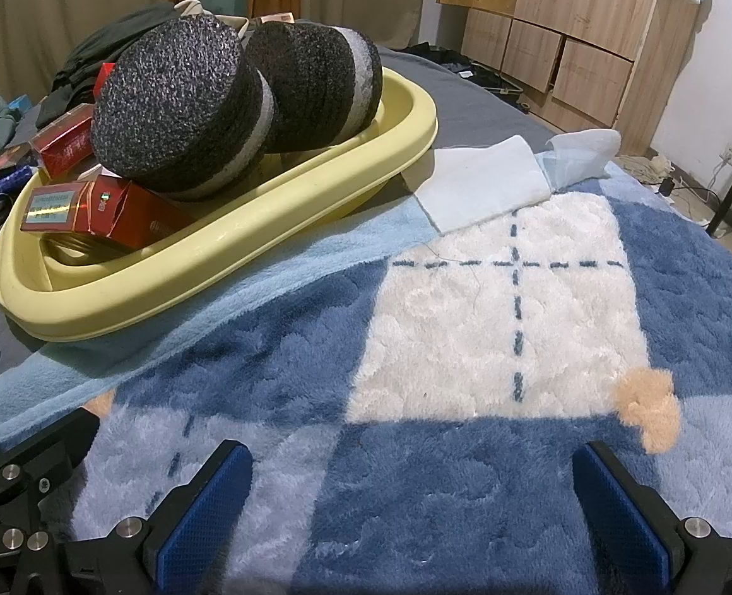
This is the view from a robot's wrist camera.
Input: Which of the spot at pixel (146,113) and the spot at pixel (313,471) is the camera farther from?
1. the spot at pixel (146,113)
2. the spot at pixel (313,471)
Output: 1
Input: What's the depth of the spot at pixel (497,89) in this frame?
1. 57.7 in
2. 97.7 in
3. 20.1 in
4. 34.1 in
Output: 1
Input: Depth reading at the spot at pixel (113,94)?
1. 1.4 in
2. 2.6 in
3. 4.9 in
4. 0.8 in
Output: 3
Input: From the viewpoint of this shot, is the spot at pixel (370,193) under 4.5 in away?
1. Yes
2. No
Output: 2
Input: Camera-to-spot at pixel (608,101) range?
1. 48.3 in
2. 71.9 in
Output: 1
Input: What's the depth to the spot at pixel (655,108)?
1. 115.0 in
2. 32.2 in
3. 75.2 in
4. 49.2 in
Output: 4
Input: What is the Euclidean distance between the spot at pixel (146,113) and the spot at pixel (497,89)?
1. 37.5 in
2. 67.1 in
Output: 2
